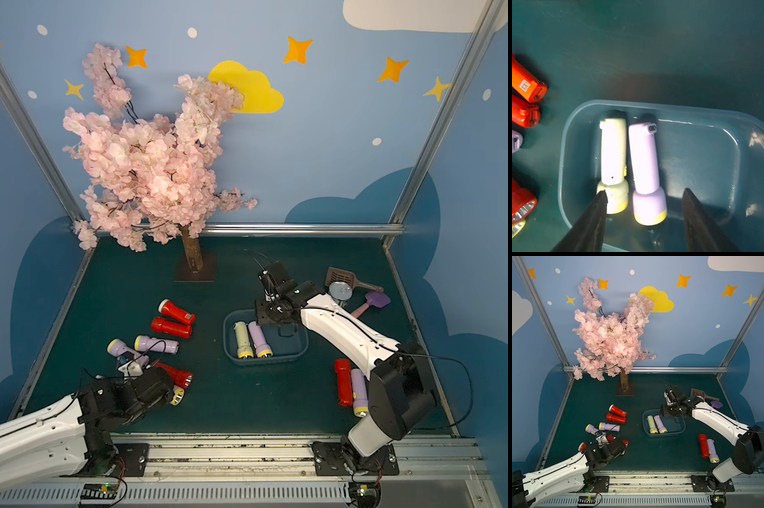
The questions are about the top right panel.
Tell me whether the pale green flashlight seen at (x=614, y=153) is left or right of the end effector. left
